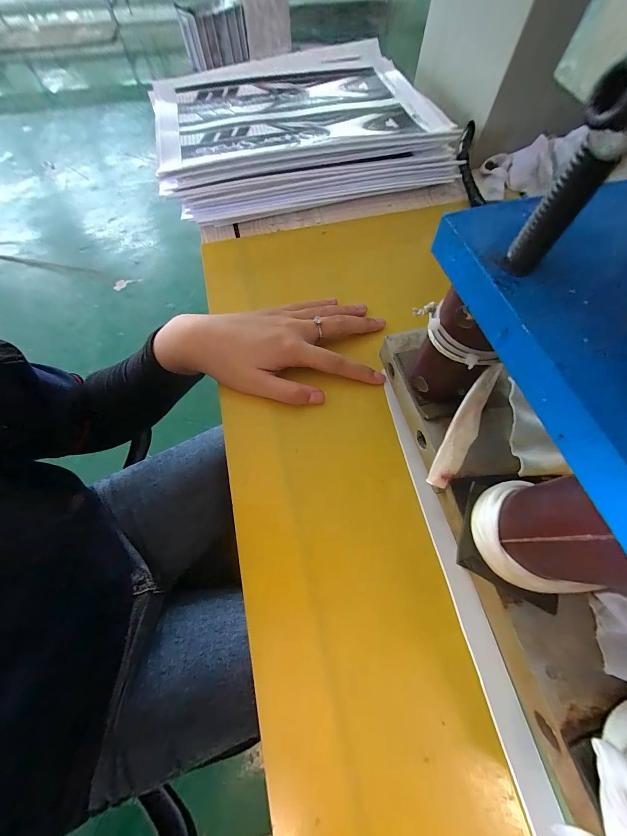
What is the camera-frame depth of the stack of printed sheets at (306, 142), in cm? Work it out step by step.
Edges: (158, 190), (462, 132)
Actual size parallel to the image plane: about 40.8 cm
Size in the image = sqrt((462 - 158)^2 + (190 - 132)^2) = 309 px
Focal length: about 290 px
Depth = focal length * actual size / size in the image = 290 * 40.8 / 309 = 38.3 cm
